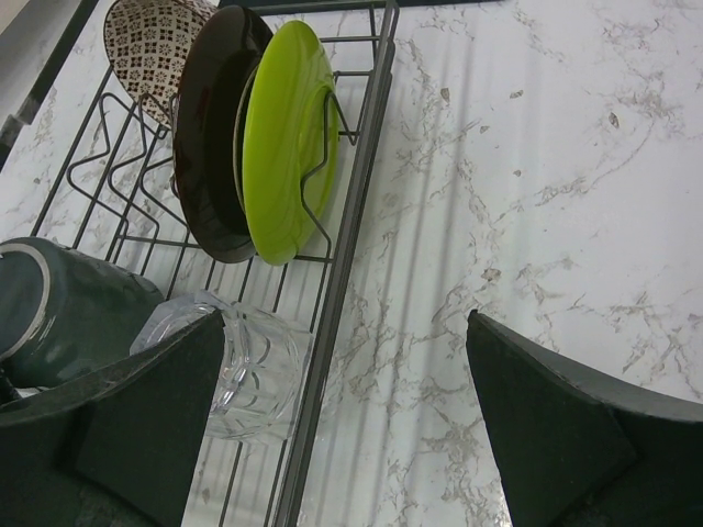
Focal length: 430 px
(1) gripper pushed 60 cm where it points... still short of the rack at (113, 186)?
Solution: No
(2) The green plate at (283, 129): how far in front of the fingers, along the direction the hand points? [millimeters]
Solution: 116
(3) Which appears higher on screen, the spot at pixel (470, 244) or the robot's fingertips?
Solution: The spot at pixel (470, 244)
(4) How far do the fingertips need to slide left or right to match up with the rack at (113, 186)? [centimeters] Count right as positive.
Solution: -23
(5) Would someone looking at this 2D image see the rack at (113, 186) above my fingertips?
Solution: Yes
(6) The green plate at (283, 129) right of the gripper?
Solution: No
